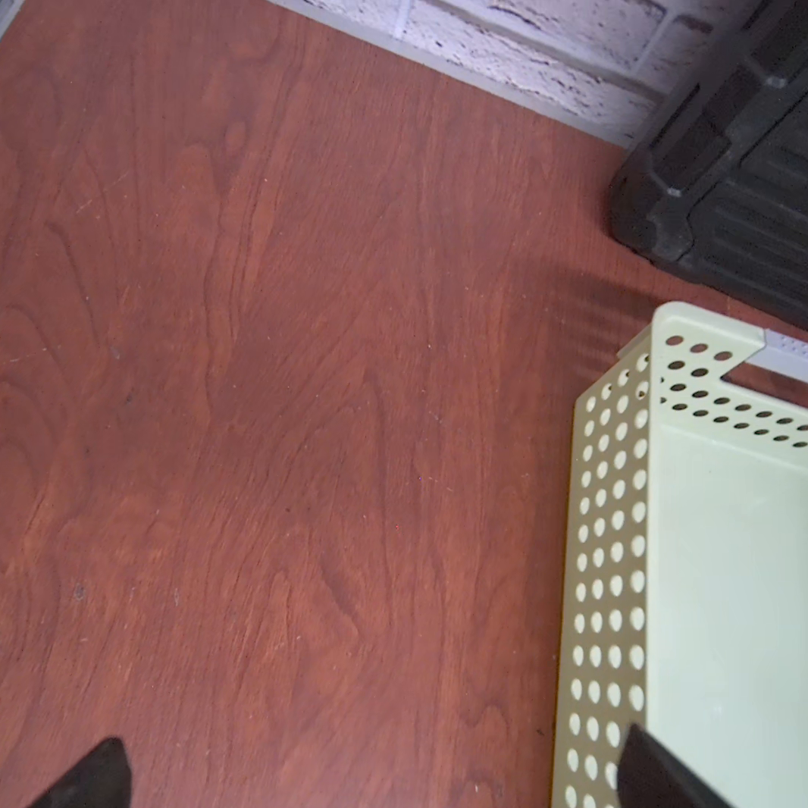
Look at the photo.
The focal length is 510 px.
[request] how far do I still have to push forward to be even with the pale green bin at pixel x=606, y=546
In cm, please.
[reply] Roughly 15 cm ahead of the tips.
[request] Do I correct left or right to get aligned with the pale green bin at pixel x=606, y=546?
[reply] Right for the pale green bin at pixel x=606, y=546.
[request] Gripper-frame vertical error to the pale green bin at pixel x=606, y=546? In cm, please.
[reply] Move the gripper 7 cm down.
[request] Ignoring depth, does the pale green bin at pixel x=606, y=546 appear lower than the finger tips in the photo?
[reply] No.
